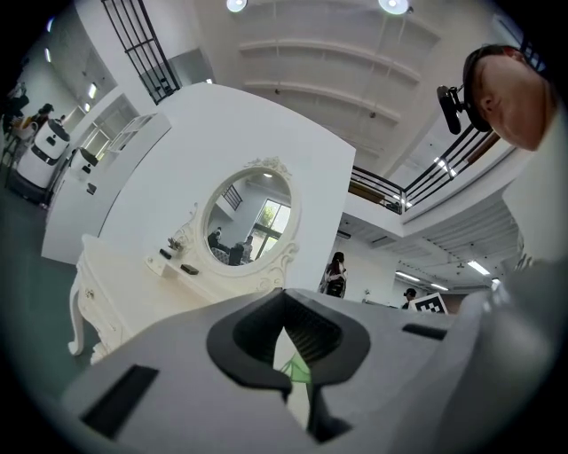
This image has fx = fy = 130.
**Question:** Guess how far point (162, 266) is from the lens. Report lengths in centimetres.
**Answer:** 47 cm

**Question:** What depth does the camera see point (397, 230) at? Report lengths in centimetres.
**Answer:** 230 cm

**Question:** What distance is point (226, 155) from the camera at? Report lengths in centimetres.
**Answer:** 82 cm

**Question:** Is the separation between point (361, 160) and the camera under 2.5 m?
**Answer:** No

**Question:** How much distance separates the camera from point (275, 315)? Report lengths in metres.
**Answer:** 0.09 m

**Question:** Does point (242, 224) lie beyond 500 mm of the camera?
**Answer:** Yes

